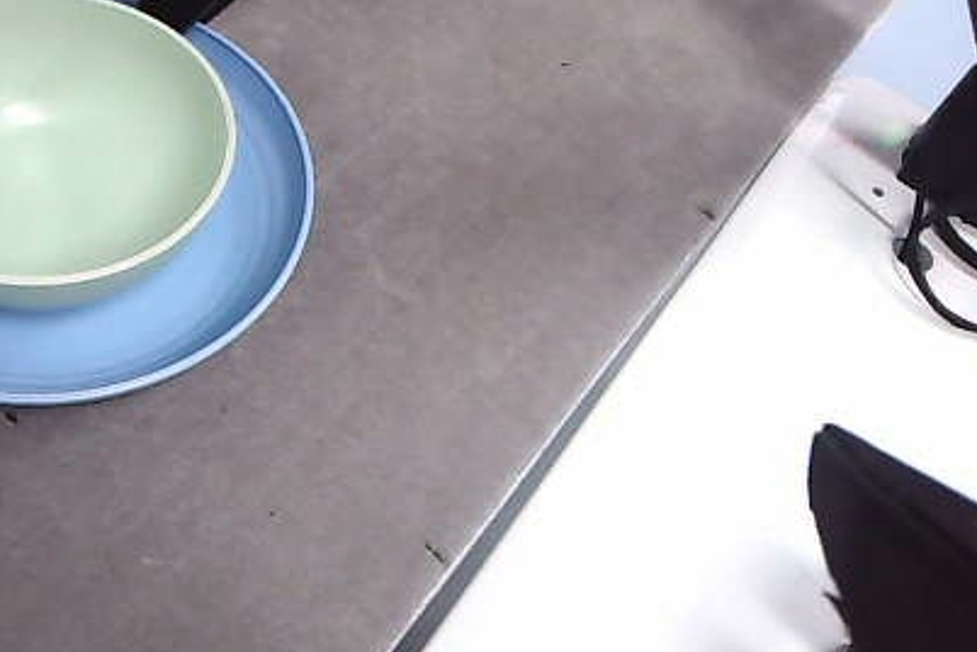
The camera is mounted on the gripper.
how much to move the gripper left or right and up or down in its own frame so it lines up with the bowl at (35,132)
Left 15.7 centimetres, then down 6.7 centimetres

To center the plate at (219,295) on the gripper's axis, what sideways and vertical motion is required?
Left 7.4 centimetres, then down 11.9 centimetres

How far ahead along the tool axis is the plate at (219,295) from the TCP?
29.0 centimetres

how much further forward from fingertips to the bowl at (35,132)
34.2 centimetres

